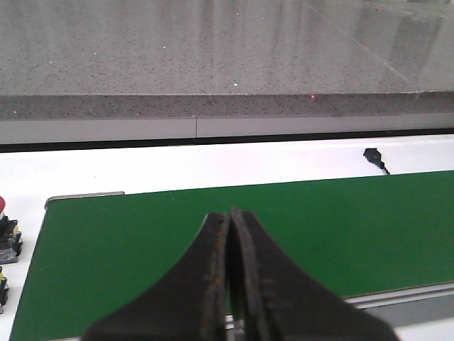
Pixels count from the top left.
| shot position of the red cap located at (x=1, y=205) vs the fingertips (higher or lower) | higher |
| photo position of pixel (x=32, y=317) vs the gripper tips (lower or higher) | lower |
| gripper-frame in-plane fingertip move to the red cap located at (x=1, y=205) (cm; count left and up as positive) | +22, -10 |
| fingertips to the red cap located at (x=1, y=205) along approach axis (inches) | 9 |
